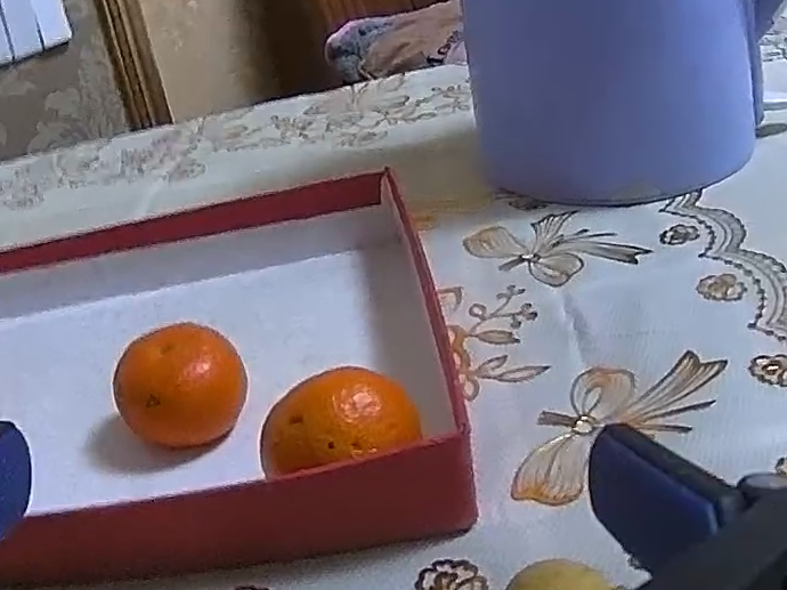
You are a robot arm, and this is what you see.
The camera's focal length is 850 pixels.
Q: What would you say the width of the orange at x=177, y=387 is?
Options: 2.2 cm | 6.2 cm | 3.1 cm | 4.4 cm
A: 4.4 cm
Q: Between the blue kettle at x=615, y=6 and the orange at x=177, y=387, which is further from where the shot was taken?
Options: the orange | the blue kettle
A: the blue kettle
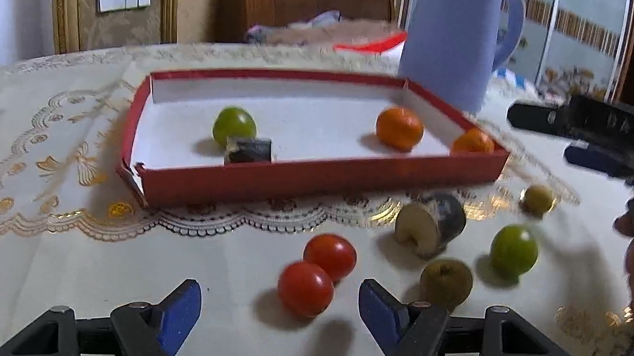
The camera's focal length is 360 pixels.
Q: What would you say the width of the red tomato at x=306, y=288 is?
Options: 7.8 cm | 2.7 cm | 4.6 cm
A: 2.7 cm
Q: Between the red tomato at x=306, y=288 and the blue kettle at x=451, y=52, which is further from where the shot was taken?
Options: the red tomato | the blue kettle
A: the blue kettle
